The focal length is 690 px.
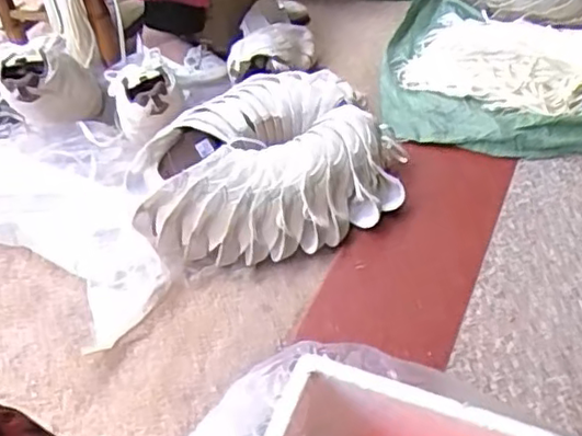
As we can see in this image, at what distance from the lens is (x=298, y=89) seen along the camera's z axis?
1.312m

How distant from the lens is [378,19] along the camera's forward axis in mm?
1599

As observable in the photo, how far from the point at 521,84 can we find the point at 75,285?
903mm

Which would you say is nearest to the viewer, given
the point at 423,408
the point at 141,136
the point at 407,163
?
the point at 423,408

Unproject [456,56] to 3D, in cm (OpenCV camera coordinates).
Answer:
(34.0, -33.2, 138.1)

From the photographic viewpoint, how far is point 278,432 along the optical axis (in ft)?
2.443

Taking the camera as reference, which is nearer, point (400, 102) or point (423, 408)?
point (423, 408)

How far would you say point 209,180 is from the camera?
3.738ft

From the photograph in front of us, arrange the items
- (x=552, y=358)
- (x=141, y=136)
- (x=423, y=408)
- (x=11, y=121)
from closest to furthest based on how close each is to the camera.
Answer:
1. (x=423, y=408)
2. (x=552, y=358)
3. (x=141, y=136)
4. (x=11, y=121)

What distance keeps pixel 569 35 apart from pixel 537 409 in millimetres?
844

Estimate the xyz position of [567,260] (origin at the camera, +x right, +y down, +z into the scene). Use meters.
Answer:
(0.445, 0.068, 1.094)

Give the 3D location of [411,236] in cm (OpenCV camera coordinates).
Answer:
(20.1, 3.0, 114.2)

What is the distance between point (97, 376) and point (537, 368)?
0.638 m

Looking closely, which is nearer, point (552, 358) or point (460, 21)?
point (552, 358)

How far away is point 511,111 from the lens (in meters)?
1.309

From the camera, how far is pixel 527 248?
1112mm

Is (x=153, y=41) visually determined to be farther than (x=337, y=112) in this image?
Yes

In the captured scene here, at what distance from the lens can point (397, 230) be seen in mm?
1147

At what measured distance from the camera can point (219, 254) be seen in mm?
1143

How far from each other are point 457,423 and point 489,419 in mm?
35

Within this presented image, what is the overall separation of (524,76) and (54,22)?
3.970ft

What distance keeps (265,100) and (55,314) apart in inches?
20.96

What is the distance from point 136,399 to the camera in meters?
1.020
